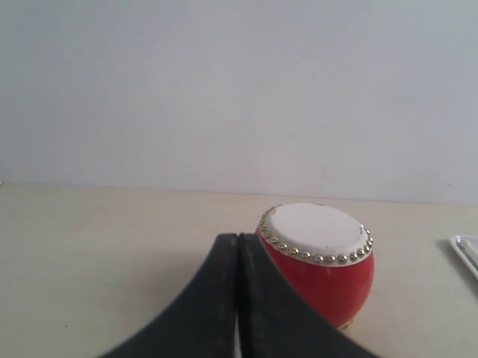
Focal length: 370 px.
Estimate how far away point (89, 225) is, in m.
0.582
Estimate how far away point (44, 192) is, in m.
0.685
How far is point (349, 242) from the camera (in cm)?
38.2
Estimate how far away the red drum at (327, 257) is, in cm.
39.0
